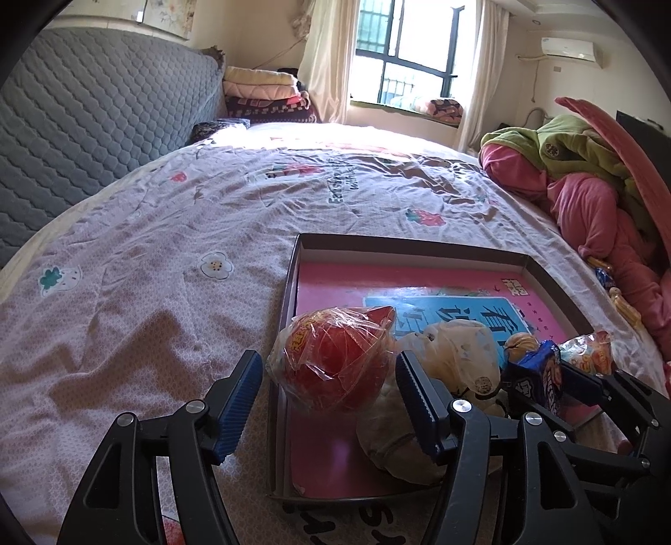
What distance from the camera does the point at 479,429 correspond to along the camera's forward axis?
0.198ft

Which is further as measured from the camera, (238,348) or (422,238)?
(422,238)

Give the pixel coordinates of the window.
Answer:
[402,54]

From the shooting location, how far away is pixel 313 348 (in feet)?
0.316

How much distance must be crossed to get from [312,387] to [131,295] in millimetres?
192

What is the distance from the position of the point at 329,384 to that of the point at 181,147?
1.153m

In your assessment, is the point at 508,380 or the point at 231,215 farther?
the point at 231,215

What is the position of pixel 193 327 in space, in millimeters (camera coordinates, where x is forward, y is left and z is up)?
(174, 103, -30)

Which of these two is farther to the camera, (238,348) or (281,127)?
(281,127)

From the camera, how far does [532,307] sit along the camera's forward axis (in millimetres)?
229

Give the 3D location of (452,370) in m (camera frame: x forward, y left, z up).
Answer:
(0.103, -0.054, -0.037)

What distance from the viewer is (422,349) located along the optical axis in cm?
11.3

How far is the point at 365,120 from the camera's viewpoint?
7.398ft

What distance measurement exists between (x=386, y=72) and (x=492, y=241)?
11.117ft

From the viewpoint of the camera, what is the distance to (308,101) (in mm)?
1452

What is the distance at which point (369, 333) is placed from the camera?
0.097 m

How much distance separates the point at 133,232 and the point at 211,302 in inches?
7.64

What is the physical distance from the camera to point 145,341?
5.89 inches

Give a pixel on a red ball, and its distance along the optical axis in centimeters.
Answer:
(335,364), 9.3 centimeters
